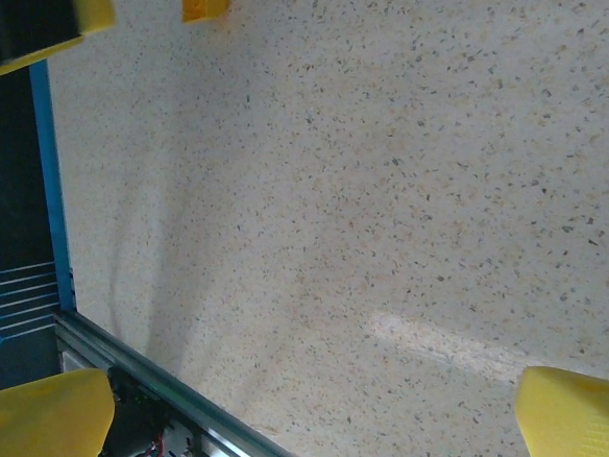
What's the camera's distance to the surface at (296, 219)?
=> Approx. 30.5 centimetres
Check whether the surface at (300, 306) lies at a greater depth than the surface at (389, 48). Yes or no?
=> Yes
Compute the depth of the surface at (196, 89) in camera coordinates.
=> Approx. 35.8 centimetres
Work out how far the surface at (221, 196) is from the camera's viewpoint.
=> Approx. 35.8 centimetres
